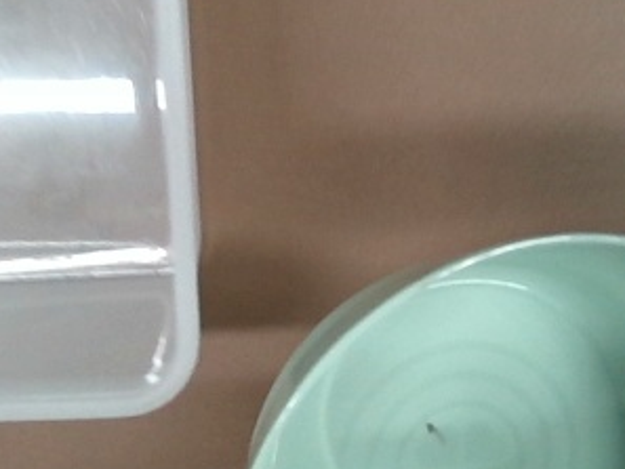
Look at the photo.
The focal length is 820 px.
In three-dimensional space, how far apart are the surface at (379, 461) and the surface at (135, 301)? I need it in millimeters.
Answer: 85 millimeters
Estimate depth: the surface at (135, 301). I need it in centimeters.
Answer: 23.2 centimeters
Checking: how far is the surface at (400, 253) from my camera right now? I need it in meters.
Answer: 0.252 meters
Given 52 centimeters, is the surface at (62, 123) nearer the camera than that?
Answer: yep
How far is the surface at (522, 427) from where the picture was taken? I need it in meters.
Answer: 0.191 meters
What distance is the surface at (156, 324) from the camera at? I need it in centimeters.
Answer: 20.3 centimeters
